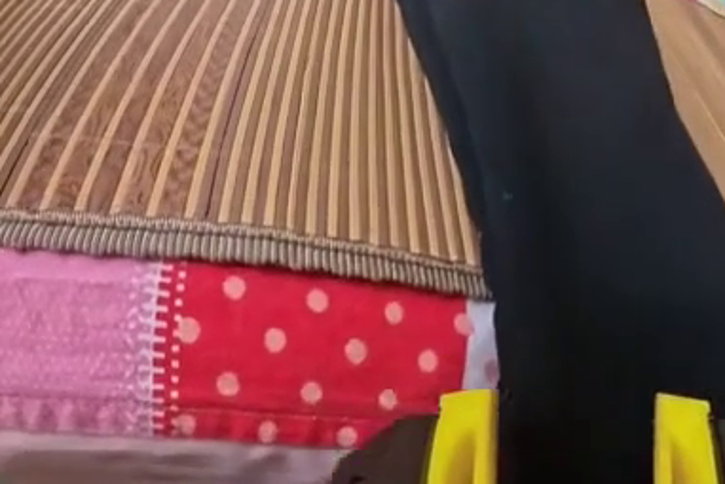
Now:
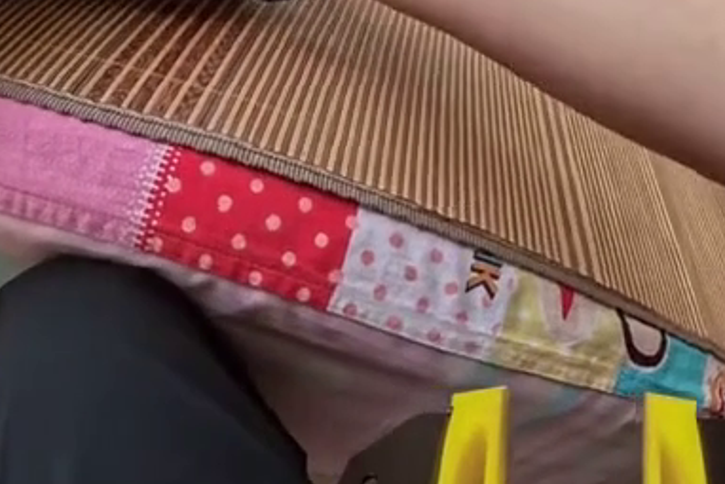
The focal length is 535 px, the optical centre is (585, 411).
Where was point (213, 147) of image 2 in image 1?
[236, 251]
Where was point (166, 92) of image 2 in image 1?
[140, 169]
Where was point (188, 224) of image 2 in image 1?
[229, 384]
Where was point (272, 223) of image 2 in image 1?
[355, 350]
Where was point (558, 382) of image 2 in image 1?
hidden
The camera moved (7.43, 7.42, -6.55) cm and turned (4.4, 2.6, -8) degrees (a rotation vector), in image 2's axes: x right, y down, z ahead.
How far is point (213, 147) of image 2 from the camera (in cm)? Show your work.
Match in image 1: (236, 251)
Lens distortion: too large to triangulate
Depth by eye ~ 20.2 cm
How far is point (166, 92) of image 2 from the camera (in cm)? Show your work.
Match in image 1: (140, 169)
Lens distortion: too large to triangulate
Depth by eye ~ 19.1 cm
